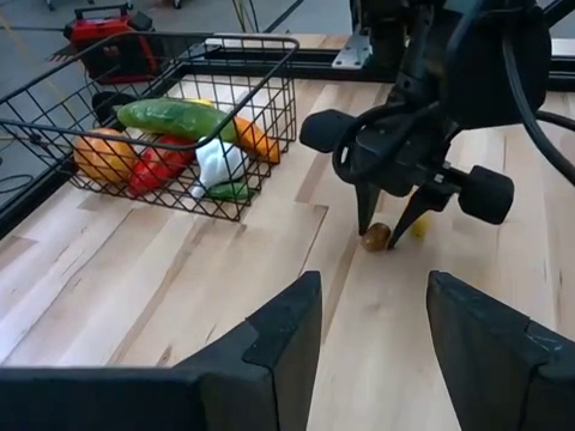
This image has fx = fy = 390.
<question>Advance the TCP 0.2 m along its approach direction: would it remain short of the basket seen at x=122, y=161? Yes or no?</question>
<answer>Yes.</answer>
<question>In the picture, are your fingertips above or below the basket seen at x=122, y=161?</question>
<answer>Below.</answer>
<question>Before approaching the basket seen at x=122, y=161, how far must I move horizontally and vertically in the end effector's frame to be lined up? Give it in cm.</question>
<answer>Left: 27.0 cm / down: 3.6 cm.</answer>
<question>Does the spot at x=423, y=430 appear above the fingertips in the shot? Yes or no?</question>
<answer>No.</answer>
